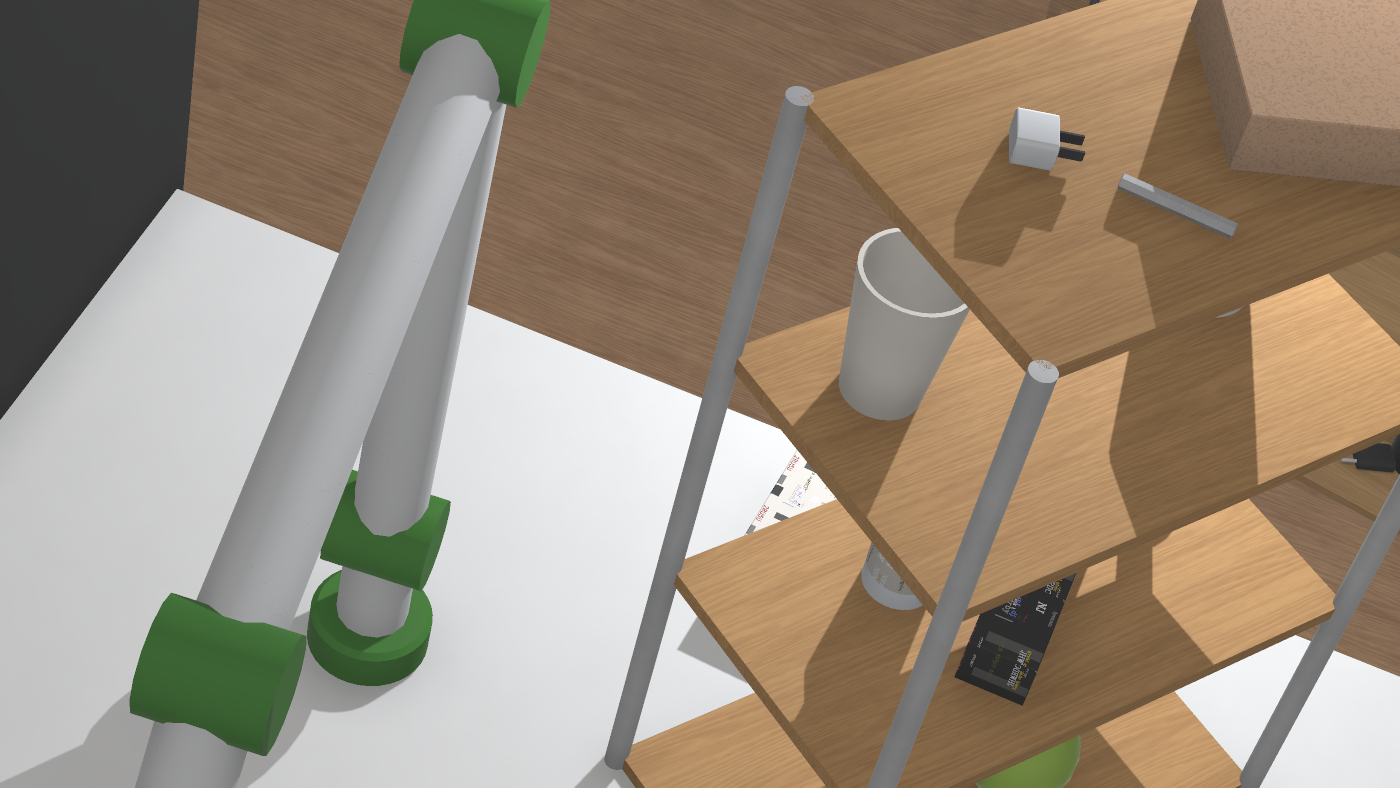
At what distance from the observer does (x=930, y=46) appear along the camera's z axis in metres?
3.820

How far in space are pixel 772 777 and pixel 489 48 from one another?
0.601 meters

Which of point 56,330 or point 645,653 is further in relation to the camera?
point 56,330

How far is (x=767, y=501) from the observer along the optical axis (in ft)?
6.955

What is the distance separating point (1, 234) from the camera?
2003 millimetres

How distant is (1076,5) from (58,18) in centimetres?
218.6

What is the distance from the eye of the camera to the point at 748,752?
2.051m

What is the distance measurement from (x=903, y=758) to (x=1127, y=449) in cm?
21.9

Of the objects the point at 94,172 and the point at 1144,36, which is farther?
the point at 94,172

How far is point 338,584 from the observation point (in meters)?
2.053

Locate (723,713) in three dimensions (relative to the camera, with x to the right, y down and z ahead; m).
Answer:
(0.016, 0.216, 2.069)

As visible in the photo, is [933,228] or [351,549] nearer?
[933,228]

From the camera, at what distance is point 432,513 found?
196.2cm

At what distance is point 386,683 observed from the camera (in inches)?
80.38

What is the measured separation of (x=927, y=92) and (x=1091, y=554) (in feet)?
0.902

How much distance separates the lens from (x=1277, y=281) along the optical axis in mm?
1581

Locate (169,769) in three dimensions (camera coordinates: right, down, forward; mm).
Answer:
(-256, 181, 1477)

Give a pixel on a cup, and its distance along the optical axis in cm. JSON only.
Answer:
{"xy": [896, 328], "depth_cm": 167.1}
